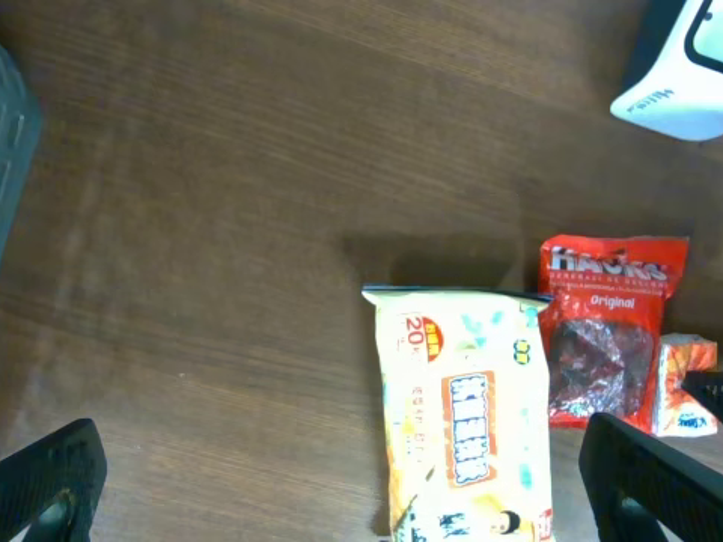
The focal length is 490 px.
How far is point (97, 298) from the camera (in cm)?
36.0
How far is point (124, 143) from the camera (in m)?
0.359
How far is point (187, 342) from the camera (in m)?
0.367
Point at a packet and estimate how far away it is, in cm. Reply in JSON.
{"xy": [457, 336], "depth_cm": 34.2}
